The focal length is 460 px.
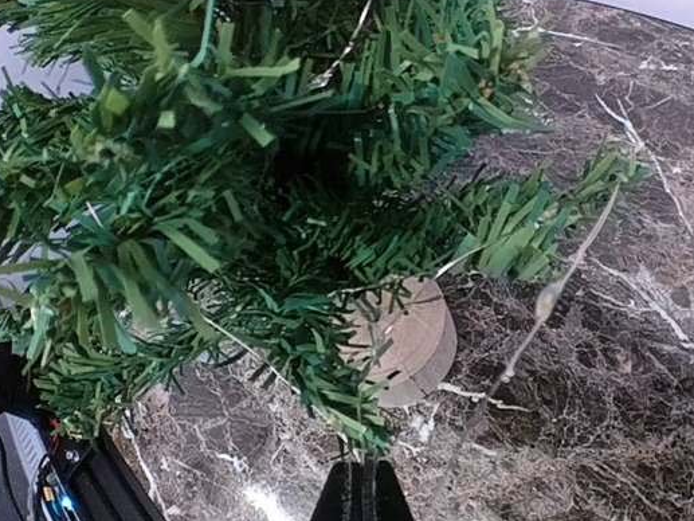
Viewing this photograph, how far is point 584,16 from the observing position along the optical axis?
0.436m

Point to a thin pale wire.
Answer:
(547, 300)

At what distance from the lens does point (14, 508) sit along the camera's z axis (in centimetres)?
37.0

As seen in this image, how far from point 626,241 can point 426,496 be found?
0.762 feet

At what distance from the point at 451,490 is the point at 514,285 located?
15.1cm

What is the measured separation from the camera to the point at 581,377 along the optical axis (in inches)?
10.62

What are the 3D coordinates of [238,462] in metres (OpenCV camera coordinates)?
(-0.084, 0.155, 0.325)

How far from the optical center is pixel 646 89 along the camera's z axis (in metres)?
0.358

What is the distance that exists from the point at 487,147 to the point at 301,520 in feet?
1.117

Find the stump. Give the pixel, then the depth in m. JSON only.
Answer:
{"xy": [412, 340], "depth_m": 0.274}

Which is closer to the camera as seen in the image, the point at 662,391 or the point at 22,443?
the point at 662,391

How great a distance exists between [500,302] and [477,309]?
0.057 feet

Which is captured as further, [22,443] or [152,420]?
[22,443]

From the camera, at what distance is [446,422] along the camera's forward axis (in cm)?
28.9

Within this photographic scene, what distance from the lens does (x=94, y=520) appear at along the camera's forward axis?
0.335 meters

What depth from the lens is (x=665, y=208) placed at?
30.0 cm

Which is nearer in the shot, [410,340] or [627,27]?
[410,340]

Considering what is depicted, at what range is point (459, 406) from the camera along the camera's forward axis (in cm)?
29.2

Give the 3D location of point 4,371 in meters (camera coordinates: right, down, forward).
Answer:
(-0.333, 0.110, 0.354)
